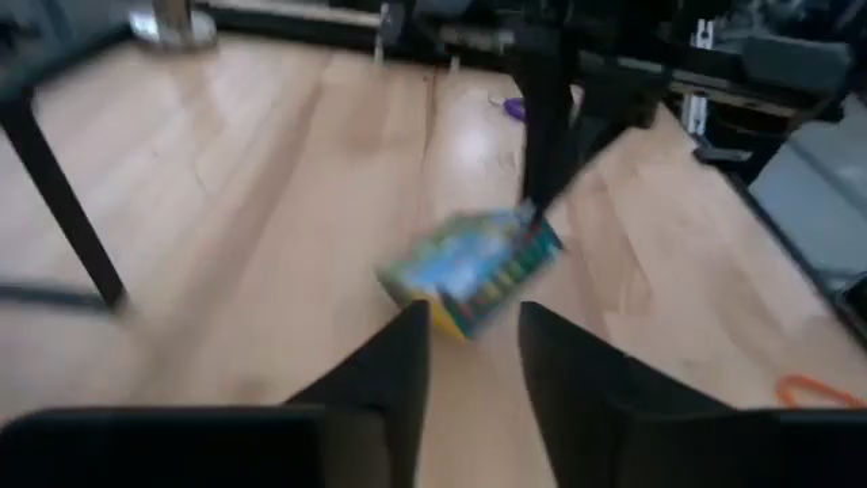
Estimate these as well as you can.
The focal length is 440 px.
How far ahead of the fingertips, in the direction they point, is the yellow-green crayon box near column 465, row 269 (inches)? -> Estimated 3.8 inches.
hand lined up w/ the yellow-green crayon box to within 2 inches? Yes or no? -> yes
